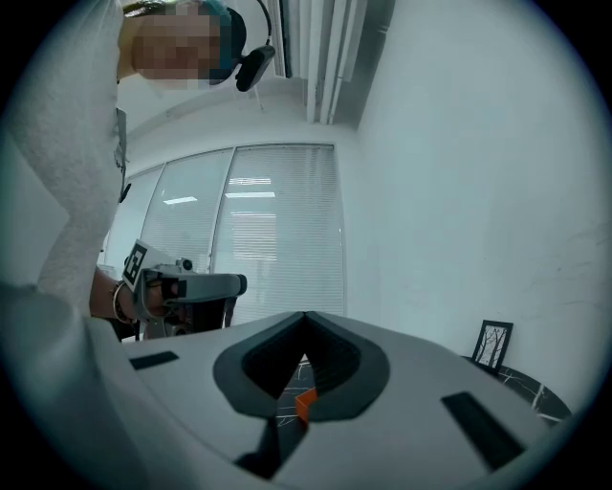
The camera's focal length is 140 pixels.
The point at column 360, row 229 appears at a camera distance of 45.7 in.
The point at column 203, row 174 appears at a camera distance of 48.3 in.
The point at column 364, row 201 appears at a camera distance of 48.0 in.
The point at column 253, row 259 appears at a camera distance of 42.5 in.
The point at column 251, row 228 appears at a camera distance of 44.6 in.
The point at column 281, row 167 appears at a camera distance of 49.8 in.
